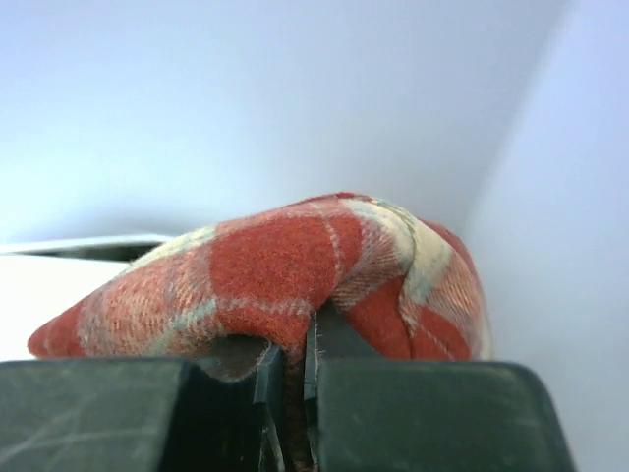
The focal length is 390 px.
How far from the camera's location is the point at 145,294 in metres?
0.094

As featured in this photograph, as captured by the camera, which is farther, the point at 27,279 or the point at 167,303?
the point at 27,279

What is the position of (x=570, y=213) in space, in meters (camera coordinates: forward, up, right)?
(0.379, 0.018, 0.249)

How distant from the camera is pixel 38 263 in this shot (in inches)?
28.09

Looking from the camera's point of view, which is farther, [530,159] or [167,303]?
[530,159]

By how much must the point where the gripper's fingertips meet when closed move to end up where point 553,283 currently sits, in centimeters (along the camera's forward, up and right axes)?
(24.8, -3.4, 24.9)

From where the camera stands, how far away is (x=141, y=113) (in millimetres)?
530

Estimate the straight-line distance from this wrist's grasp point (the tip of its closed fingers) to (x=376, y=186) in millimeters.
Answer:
454

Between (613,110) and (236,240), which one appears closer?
(236,240)

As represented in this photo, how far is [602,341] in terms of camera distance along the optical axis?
324 mm

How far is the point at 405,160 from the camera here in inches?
21.34

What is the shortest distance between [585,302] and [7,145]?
78.6 cm

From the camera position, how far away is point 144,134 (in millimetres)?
556

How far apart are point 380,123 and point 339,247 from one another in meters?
0.434

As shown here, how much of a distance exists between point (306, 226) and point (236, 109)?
17.74 inches

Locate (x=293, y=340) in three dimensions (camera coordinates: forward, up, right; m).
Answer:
(0.087, -0.024, -0.006)

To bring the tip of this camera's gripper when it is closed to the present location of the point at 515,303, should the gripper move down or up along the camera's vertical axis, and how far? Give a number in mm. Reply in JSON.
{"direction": "down", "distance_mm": 68}

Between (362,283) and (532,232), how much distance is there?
1.336 ft

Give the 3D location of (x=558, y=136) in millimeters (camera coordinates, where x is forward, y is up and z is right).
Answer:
(406, 102, 254)

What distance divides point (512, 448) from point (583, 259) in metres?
0.401

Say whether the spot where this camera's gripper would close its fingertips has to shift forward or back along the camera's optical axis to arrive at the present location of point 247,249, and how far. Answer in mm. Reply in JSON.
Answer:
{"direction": "back", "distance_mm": 52}

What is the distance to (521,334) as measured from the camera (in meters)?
0.452

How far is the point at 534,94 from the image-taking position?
1.463 feet

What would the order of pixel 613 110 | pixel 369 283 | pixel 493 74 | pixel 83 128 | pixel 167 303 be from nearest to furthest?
pixel 167 303
pixel 369 283
pixel 613 110
pixel 493 74
pixel 83 128

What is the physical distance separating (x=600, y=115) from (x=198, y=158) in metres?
0.495

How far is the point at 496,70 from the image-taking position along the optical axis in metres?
0.440

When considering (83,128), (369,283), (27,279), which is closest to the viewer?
(369,283)
